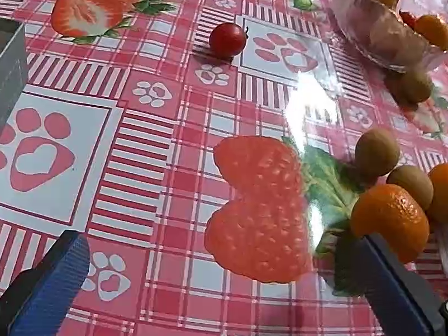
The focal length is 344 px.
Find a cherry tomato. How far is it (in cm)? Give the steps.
Pixel: (228, 39)
Edges: (209, 40), (246, 40)
Apparent span = 246 − 209 = 37 px
Actual span ≈ 2.2 cm
Depth = focal length × actual span / apparent span = 344 × 2.2 / 37 = 20.5 cm
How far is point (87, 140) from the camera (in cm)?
14.4
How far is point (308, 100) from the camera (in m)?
0.202
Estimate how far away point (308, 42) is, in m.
0.248
